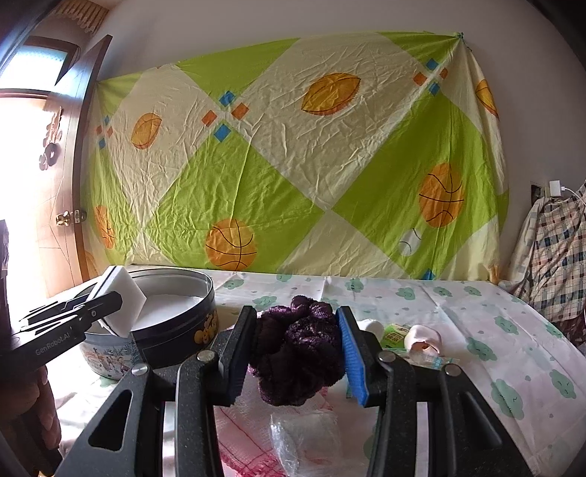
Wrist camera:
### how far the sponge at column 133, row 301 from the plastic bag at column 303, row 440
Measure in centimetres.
About 20.4 centimetres

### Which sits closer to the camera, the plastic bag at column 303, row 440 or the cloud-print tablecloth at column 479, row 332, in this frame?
The plastic bag

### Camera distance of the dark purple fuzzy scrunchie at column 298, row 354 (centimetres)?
About 8.9 centimetres

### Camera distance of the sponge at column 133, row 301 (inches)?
About 7.4 inches

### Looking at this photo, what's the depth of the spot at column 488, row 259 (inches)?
About 17.0 inches

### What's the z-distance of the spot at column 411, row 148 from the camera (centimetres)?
About 46.5 centimetres

